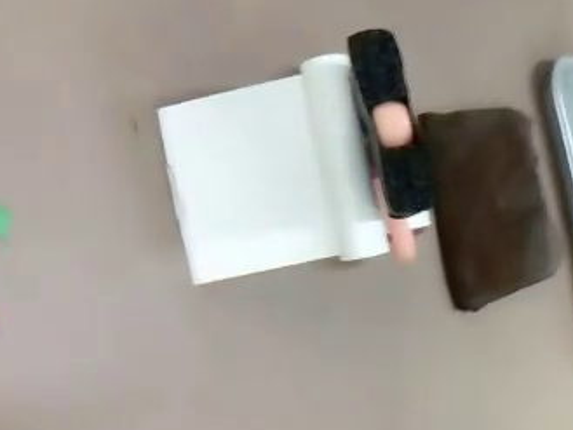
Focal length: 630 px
Is the spot at (509, 275) further away from the camera than the table at (141, 406)? True or false? -> True.
How far back from the lens is the spot at (35, 340)? Answer in centimeters. Leave out the unit. -> 29.7
Find which of the spot at (197, 230) and the spot at (481, 96) lies farther from the camera. -> spot at (481, 96)
Quick check: how far is the spot at (197, 230) from the table at (141, 406)? Answer in centimeters. Leave out the unit. -> 10.1
How far off is the spot at (33, 209) from whoever took this picture? Answer in centimeters. Leave out the unit. -> 30.7
From the camera, how far is the spot at (547, 124)? Answer in centimeters. Leave out the unit. -> 61.9
